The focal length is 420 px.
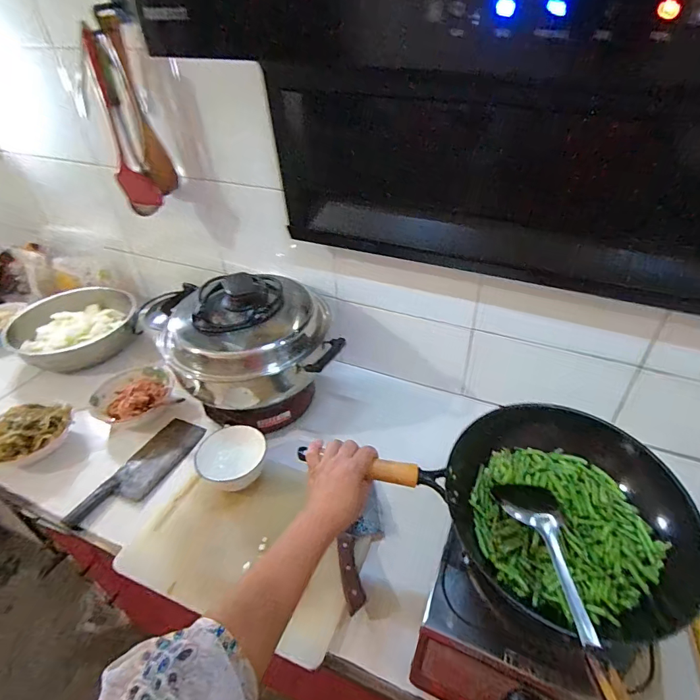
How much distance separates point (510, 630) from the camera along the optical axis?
55.3cm

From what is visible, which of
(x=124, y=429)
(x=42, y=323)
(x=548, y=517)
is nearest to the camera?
(x=548, y=517)

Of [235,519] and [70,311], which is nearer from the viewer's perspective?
[235,519]

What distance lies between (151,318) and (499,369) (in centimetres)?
91.4

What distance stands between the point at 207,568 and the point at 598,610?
23.34 inches

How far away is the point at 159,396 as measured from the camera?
3.410 ft

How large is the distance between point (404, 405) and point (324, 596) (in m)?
0.401

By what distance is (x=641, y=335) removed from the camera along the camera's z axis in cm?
75.3

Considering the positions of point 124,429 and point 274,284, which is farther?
point 124,429

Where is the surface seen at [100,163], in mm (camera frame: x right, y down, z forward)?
(-630, -479, 1086)

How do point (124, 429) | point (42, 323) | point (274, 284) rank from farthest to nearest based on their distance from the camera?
point (42, 323)
point (124, 429)
point (274, 284)

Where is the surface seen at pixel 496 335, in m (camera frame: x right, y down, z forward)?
(0.319, -0.034, 0.885)

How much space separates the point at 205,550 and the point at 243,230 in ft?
2.203

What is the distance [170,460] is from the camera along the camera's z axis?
3.072ft

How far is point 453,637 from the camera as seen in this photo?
563 mm

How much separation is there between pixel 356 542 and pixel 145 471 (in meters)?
0.468

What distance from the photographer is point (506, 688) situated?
1.732ft

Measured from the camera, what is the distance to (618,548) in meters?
0.555

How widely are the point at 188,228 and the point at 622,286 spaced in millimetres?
1320

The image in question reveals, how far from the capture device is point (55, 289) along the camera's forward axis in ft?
4.355

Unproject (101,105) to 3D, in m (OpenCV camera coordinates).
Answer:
(-0.471, -0.471, 0.807)

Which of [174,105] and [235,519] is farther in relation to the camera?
[174,105]

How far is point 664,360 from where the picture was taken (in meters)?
0.751
